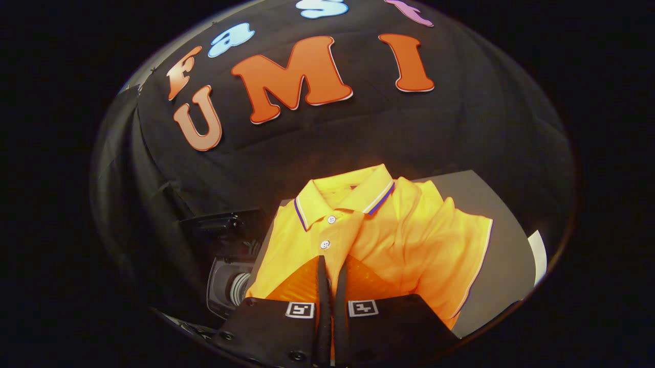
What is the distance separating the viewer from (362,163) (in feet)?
2.098

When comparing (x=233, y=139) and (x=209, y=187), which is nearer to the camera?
(x=233, y=139)

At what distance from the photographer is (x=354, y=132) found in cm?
55.5

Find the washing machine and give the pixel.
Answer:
[227,276]

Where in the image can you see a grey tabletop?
(499,266)

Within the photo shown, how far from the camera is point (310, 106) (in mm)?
496

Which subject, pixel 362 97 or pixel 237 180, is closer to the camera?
pixel 362 97

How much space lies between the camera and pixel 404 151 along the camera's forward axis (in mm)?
591

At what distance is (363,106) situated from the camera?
49.1 centimetres

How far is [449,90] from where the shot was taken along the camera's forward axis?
0.393 meters

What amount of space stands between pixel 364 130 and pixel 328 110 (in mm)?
153

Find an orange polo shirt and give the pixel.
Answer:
[389, 240]

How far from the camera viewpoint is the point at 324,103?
488mm

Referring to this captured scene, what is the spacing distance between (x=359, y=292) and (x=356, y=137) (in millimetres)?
563

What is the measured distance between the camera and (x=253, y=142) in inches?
23.09

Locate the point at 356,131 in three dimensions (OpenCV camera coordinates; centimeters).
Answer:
(8.8, -22.2, 55.4)

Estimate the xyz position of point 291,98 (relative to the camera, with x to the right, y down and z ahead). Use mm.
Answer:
(-137, -341, 471)

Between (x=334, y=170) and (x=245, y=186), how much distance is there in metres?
0.446

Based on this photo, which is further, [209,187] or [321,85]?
[209,187]

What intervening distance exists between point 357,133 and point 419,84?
0.331 meters
